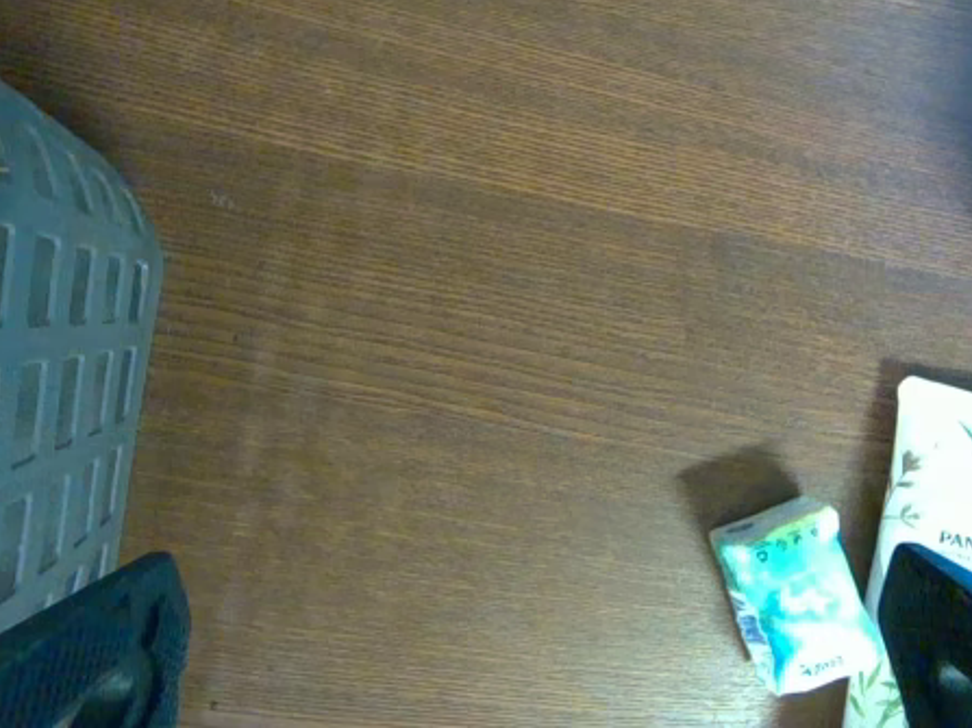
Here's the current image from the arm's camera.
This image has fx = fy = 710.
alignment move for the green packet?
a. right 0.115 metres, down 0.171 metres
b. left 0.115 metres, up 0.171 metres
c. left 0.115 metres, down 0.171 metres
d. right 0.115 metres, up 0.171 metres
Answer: a
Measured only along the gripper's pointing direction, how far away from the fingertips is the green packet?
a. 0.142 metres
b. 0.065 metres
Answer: a
